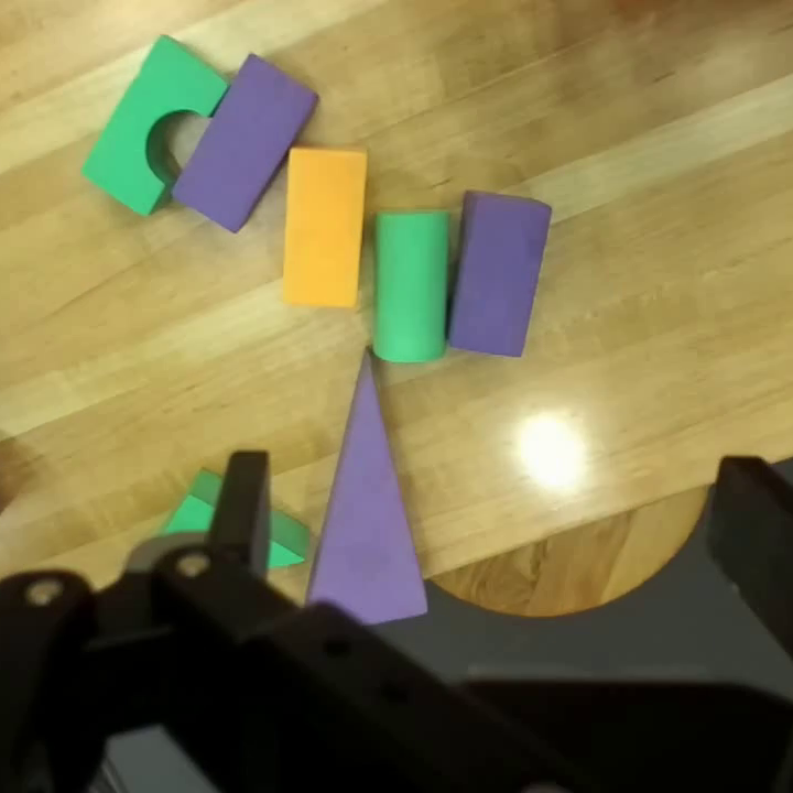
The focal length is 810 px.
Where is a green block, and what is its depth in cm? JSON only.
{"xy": [175, 86], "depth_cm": 37.6}
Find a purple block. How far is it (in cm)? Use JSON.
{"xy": [269, 102], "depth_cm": 37.5}
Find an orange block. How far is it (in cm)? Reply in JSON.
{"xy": [327, 169], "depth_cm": 37.9}
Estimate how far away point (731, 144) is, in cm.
40.8
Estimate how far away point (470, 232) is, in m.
0.38
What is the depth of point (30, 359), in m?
0.46
